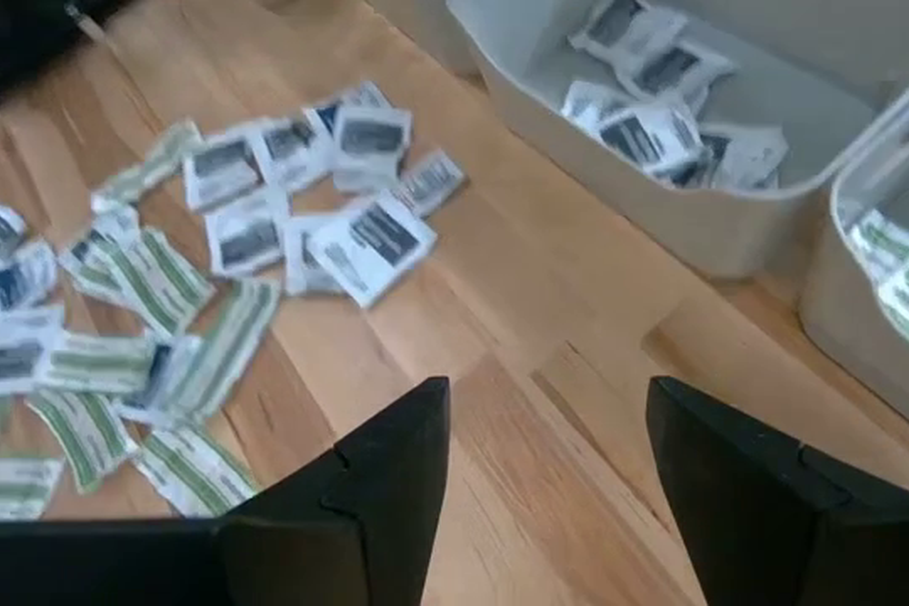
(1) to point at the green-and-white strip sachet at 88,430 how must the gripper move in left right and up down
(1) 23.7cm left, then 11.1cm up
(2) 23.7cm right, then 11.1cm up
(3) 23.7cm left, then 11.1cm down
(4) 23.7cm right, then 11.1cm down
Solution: (3)
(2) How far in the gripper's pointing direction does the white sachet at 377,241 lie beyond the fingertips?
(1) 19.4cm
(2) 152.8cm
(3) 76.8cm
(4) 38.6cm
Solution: (1)
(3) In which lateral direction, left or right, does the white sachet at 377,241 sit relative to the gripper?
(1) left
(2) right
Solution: (1)
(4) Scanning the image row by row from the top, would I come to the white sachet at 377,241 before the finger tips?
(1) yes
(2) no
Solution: (1)
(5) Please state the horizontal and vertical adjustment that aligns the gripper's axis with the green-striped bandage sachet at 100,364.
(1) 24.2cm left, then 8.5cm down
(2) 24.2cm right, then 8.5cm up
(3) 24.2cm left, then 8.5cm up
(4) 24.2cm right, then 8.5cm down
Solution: (1)
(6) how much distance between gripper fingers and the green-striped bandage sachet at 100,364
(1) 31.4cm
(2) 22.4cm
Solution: (1)
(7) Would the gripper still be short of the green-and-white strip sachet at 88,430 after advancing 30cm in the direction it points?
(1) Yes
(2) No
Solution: (2)
